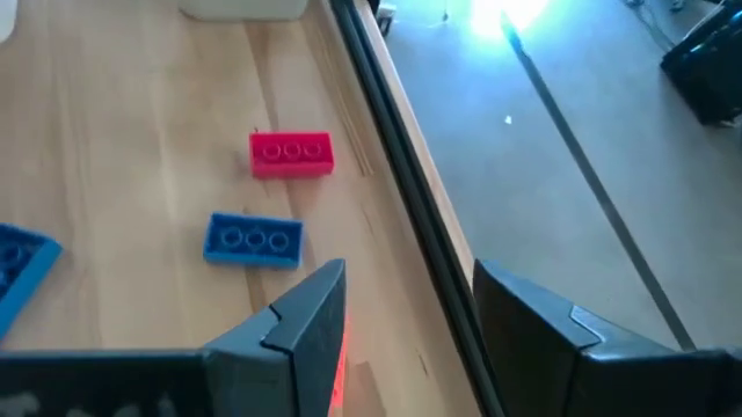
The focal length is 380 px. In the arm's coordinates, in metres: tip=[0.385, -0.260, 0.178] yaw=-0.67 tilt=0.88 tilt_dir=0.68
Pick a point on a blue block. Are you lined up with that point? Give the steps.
Blue block: at (251, 241)
Going straight down, the gripper lands at: (324, 351)
Gap right in the picture ≈ -0.061 m
Gap up in the picture ≈ 0.069 m
Picture right, in the arm's axes = (cos(yaw), sin(yaw)) = (cos(-0.67), sin(-0.67)) = (0.784, -0.621)
Picture up, in the arm's axes = (-sin(yaw), cos(yaw)) = (0.621, 0.784)
Move = gap right * picture right + gap up * picture up = -0.061 * (0.784, -0.621) + 0.069 * (0.621, 0.784) = (-0.005, 0.092) m
New position = tip + move = (0.385, -0.260) + (-0.005, 0.092) = (0.380, -0.168) m
Distance to move = sqrt((-0.005)^2 + 0.092^2) = 0.092 m
Lined up (within 0.02 m)? 0.092 >= 0.02, so no
